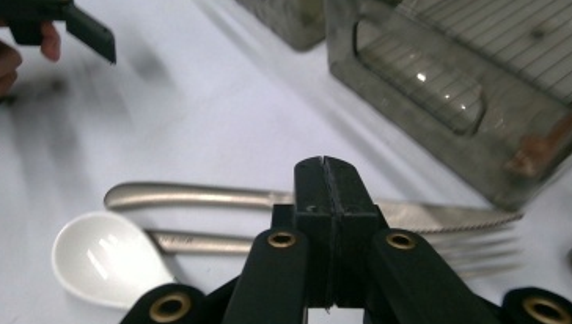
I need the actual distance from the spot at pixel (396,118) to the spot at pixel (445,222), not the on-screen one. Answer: 0.066 m
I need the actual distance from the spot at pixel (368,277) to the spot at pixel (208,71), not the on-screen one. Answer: 0.233 m
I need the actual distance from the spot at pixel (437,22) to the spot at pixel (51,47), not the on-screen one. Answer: 0.294 m
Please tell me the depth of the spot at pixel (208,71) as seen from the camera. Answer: 0.270 m
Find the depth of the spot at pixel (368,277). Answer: 0.074 m
